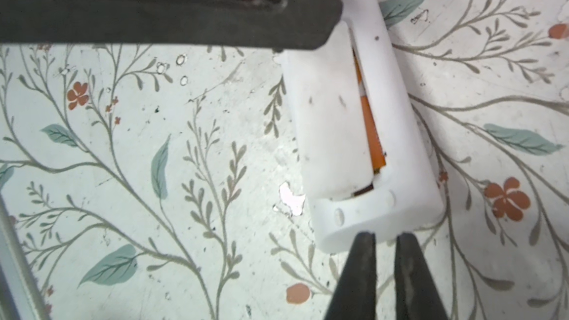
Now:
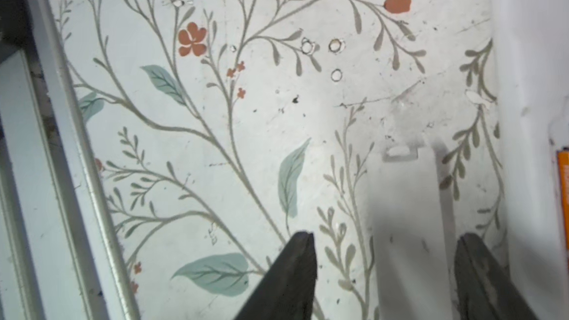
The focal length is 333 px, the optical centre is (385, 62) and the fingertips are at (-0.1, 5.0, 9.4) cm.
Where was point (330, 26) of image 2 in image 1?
[175, 48]
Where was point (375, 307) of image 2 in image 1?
[231, 242]
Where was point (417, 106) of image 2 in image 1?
[242, 81]
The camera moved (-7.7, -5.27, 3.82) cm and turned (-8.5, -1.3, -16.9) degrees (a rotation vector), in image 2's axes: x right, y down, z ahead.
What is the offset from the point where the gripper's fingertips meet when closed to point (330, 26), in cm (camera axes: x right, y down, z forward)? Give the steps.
Same point in image 1: (175, 48)
Lens distortion: small
With the camera's turn undone = (175, 48) rotated by (8.5, 1.3, 16.9) degrees = (200, -62)
Parallax in x = 200 - 330 = -130 px
Pixels from centre = 200 - 385 = -185 px
Depth = (focal length * move right - pixels from centre * move ahead) / parallax = (333 * (-7.7) - (-185) * 3.82) / (-130) = (-2564.1 - (-706.7)) / (-130) = -1857.4 / (-130) = 14.3 cm
Right of the camera = (x - centre x) * depth / focal length = (330 - 385) * 14.3 / 333 = -2.4 cm
Down from the camera = (y - centre y) * depth / focal length = (26 - 62) * 14.3 / 333 = -1.5 cm
From the fingertips = (right, down, depth) - fingertips = (-2.4, -1.5, 14.3) - (-0.1, 5.0, 9.4) = (-2.3, -6.5, 4.9) cm
Between the fingers? no
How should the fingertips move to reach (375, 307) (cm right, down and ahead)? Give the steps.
Same point in image 1: (231, 242)
Lens distortion: small
With the camera's turn undone = (231, 242) rotated by (8.5, 1.3, 16.9) degrees = (213, 135)
Parallax in y = 135 - 307 = -172 px
Pixels from centre = 135 - 62 = 73 px
Depth = (focal length * move down - pixels from centre * move ahead) / parallax = (333 * (-5.27) - 73 * 3.82) / (-172) = (-1754.91 - 278.86) / (-172) = -2033.77 / (-172) = 11.8 cm
Right of the camera: about -0.4 cm
Down from the camera: about 8.2 cm
From the fingertips = (right, down, depth) - fingertips = (-0.4, 8.2, 11.8) - (-0.1, 5.0, 9.4) = (-0.3, 3.2, 2.4) cm
Between the fingers? no
